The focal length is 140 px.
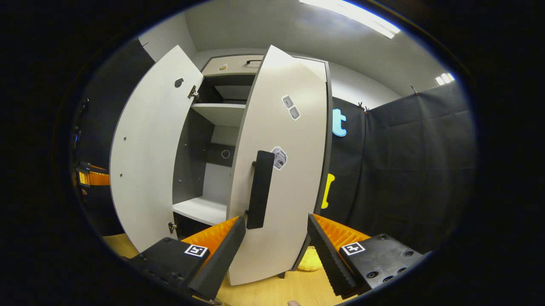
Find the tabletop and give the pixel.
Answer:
(272, 290)

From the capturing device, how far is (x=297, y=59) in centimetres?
41.7

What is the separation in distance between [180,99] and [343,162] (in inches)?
43.27

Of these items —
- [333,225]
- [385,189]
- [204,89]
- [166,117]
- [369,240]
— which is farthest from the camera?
[385,189]

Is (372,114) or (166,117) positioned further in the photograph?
(372,114)

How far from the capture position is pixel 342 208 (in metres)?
0.928

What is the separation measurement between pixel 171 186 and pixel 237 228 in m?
0.414

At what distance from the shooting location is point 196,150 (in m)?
0.541

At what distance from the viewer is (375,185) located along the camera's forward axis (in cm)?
82.1

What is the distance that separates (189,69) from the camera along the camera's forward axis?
1.031ft

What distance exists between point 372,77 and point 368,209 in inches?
97.46

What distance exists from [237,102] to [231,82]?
8.48 inches

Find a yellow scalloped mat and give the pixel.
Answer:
(308, 262)

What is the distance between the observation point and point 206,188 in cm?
63.4

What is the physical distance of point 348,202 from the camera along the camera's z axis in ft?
3.078

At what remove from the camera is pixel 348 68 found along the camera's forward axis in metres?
1.509

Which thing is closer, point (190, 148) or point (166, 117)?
point (166, 117)

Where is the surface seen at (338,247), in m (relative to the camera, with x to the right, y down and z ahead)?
(0.048, 0.076, 0.071)

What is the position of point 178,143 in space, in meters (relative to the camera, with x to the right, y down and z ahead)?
(-0.333, -0.053, 0.392)
